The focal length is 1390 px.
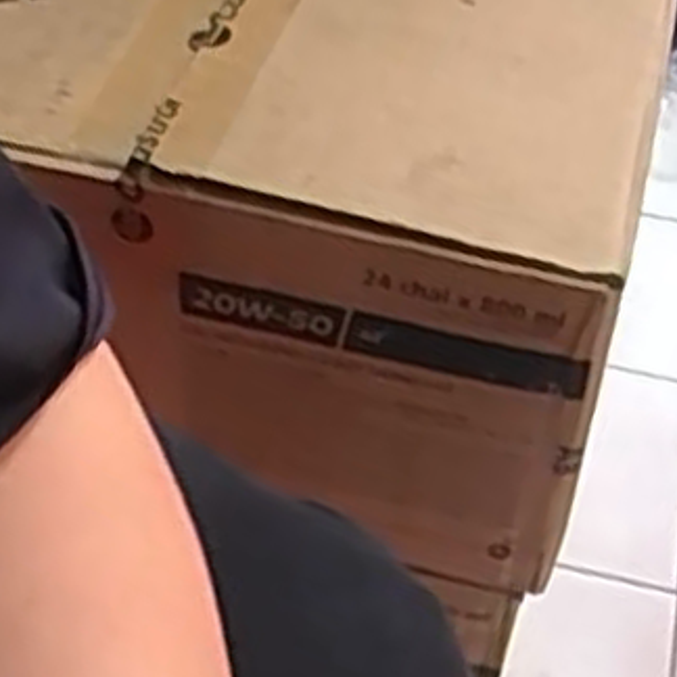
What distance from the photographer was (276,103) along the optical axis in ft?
1.935

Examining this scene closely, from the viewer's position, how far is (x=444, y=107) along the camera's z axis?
0.598 metres

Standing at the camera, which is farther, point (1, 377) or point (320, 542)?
point (320, 542)

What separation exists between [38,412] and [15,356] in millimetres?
22

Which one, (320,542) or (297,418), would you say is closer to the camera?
(320,542)

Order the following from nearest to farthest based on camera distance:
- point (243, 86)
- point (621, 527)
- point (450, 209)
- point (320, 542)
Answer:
point (320, 542) < point (450, 209) < point (243, 86) < point (621, 527)

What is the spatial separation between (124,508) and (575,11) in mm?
429

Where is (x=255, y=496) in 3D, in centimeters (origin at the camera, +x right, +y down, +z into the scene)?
(-2.3, 4.4, 39.2)

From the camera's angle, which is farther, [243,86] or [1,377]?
[243,86]

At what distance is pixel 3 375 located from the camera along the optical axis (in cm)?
28.3

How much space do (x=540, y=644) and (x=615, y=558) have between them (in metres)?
0.096

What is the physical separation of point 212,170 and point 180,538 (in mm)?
256

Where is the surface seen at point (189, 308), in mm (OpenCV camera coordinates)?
(-64, -13, 600)

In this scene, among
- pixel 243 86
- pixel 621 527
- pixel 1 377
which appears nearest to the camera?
pixel 1 377

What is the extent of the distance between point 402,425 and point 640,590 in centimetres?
44.3

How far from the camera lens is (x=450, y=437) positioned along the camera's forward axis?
615 millimetres

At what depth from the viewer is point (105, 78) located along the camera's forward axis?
2.006 ft

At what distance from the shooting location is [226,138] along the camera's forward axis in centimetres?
56.7

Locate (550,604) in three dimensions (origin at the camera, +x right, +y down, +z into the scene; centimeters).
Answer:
(14.7, 18.4, 97.5)

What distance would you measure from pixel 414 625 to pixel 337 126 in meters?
0.266

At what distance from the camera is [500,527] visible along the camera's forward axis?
0.653 m

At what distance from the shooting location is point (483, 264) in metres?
0.539

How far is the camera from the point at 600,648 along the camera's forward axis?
0.961 metres
